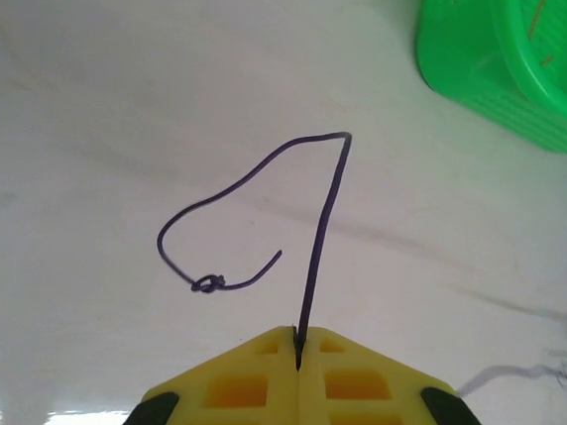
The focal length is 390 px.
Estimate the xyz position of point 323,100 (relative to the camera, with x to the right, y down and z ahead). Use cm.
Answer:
(2.6, -7.1, 24.6)

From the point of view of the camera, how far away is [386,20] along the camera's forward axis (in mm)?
269

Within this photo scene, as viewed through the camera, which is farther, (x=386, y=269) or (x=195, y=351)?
(x=386, y=269)

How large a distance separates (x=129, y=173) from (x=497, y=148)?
0.292 metres

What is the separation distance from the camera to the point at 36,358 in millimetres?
179

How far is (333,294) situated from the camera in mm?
251

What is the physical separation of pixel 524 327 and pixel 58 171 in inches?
14.97

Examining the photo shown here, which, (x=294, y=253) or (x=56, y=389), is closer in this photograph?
(x=56, y=389)

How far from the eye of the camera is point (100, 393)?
0.625 feet

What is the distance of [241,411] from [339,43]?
0.242m

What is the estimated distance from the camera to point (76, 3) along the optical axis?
0.603 ft

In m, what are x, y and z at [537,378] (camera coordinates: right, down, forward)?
(0.235, 0.154, 0.354)

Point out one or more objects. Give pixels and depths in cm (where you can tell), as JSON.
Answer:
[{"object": "little knot", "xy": [207, 284], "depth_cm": 21.3}, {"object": "dark wire", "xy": [320, 226]}]

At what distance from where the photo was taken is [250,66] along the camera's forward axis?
22.3cm

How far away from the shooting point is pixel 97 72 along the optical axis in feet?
0.618

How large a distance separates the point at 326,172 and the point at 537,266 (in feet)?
0.804

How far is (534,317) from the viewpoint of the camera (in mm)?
351

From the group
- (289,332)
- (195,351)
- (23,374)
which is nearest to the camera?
(289,332)
